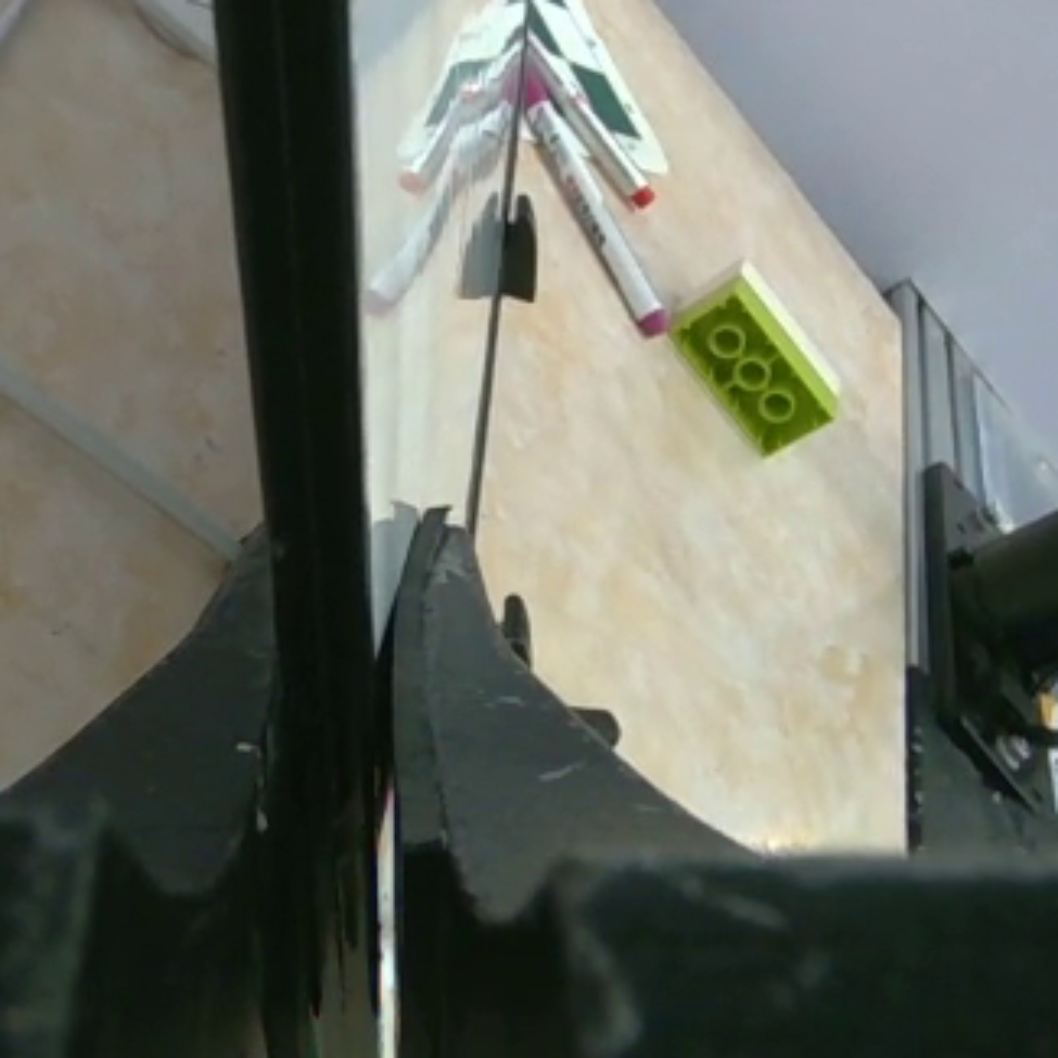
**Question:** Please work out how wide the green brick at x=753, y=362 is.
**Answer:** about 4 cm

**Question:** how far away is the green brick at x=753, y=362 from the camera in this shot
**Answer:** about 54 cm

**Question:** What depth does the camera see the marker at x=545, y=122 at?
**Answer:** about 55 cm

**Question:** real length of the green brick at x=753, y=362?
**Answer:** about 7 cm

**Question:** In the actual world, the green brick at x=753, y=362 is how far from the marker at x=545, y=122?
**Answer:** about 12 cm

